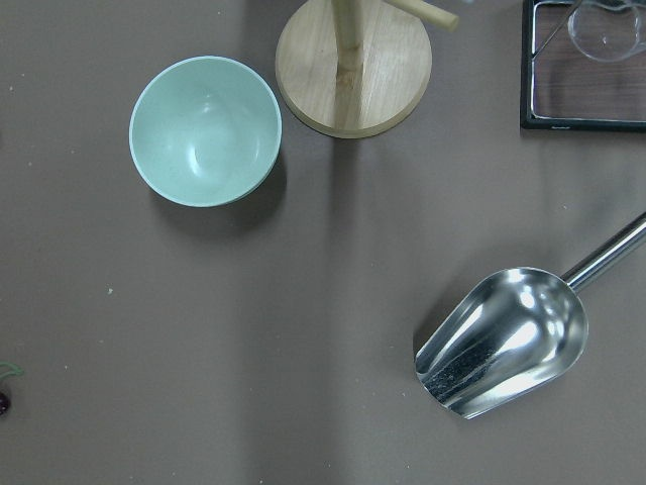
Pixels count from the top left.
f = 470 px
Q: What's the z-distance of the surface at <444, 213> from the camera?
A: 437 mm.
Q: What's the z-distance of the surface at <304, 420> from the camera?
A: 428 mm.
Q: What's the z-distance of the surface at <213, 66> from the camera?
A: 417 mm.
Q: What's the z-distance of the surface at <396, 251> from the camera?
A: 437 mm.
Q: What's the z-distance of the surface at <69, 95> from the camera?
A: 478 mm.
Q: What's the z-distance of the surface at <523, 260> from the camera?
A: 427 mm.
